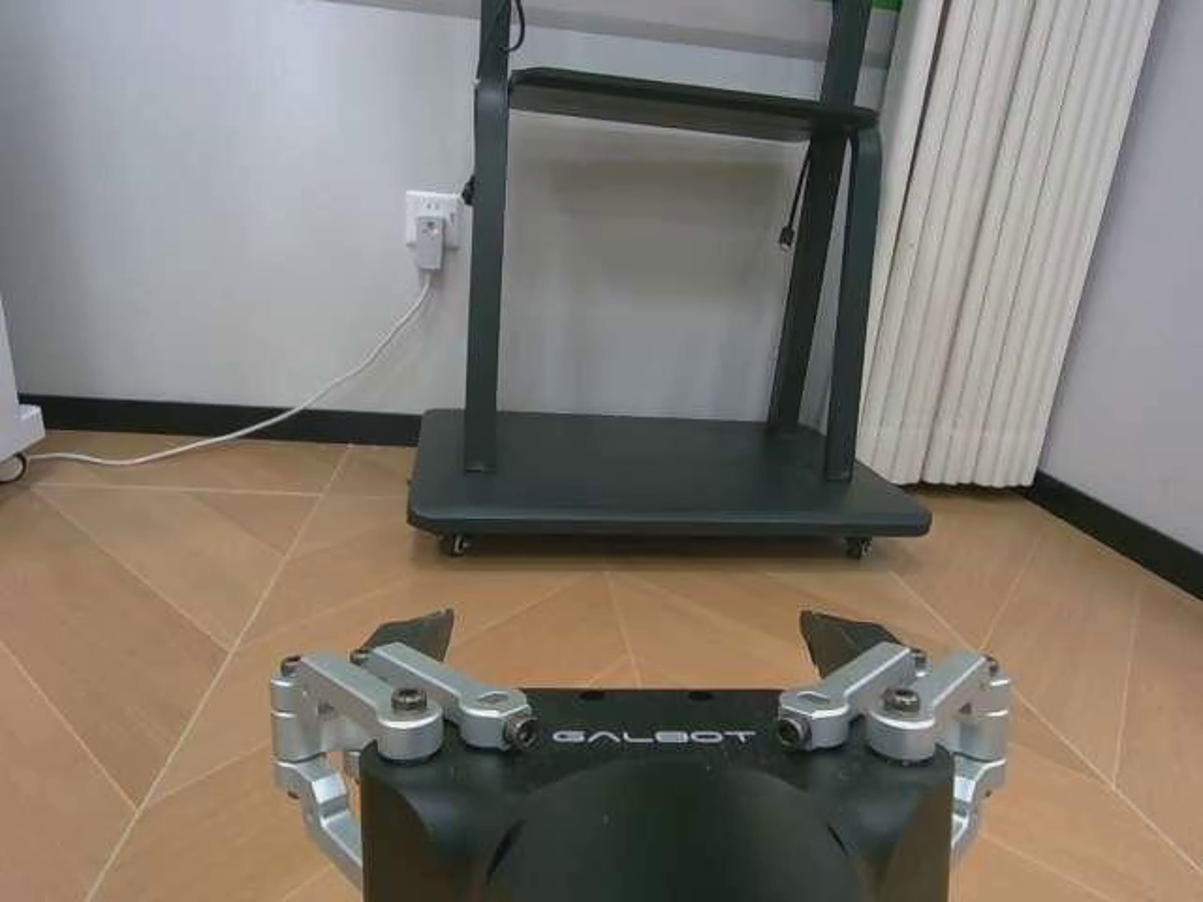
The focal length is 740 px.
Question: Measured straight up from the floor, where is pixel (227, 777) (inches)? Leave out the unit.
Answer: 0.0

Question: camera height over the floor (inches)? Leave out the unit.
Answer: 17.7

